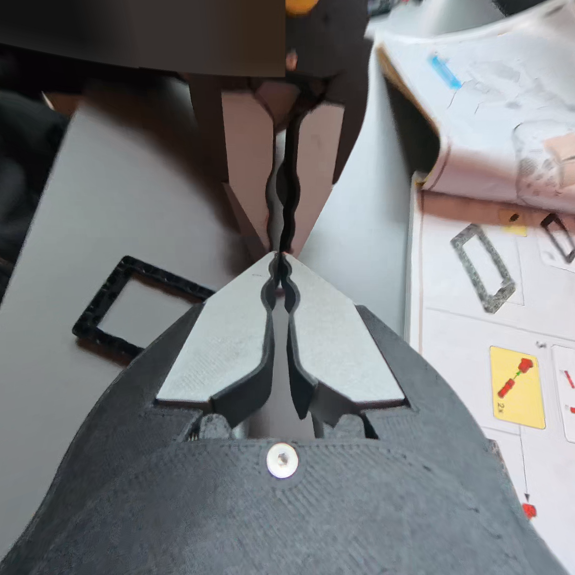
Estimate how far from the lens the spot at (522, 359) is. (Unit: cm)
About 17.0 cm.
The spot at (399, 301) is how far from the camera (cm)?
That's 18.1 cm.
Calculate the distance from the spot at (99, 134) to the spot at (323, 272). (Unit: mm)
Close to 218 mm.
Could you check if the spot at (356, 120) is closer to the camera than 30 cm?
yep
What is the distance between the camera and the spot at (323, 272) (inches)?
Depth: 7.3 in.
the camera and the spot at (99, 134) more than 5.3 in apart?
yep
